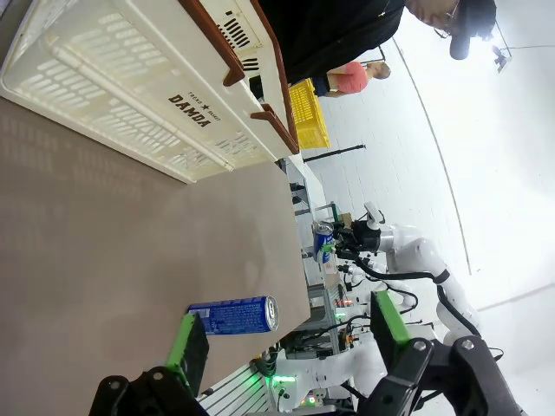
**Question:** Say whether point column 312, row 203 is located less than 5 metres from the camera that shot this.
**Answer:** yes

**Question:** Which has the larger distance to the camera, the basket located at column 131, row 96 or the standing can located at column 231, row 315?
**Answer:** The standing can is the farther one.

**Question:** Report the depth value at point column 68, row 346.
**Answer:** The camera is 0.239 metres from point column 68, row 346.

